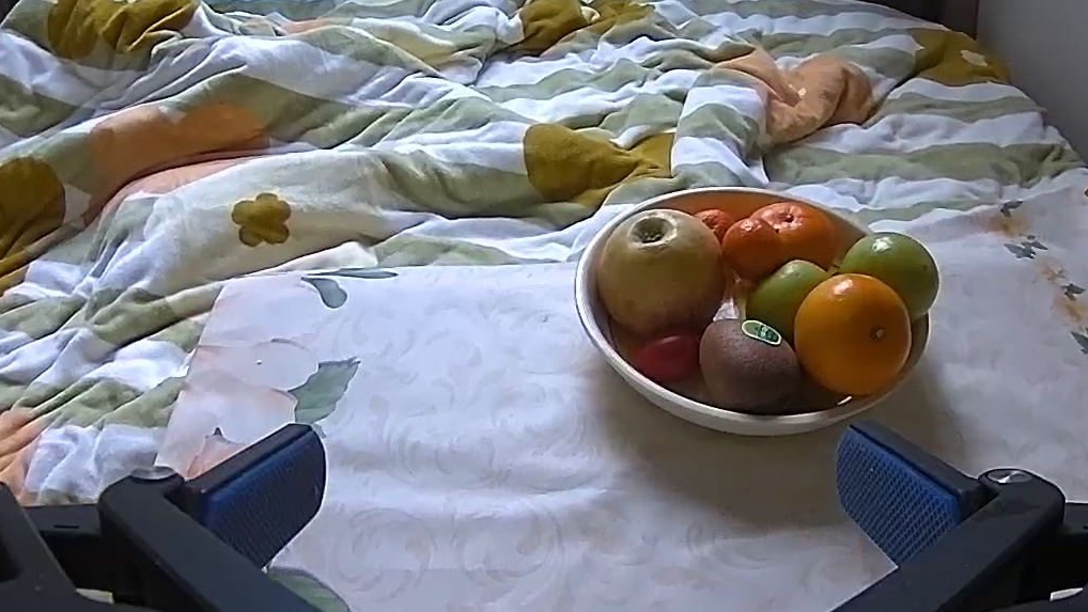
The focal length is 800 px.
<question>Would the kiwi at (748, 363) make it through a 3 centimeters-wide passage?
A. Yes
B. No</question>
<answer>B.</answer>
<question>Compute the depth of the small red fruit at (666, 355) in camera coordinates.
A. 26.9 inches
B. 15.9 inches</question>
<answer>B.</answer>
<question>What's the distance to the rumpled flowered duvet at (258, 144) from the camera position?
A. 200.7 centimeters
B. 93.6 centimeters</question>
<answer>B.</answer>
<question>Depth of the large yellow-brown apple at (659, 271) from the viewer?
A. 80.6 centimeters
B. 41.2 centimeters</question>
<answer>B.</answer>
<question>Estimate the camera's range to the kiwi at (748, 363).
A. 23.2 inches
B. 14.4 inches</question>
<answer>B.</answer>
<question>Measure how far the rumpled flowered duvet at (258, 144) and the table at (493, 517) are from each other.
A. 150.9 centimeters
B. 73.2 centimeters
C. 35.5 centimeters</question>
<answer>B.</answer>
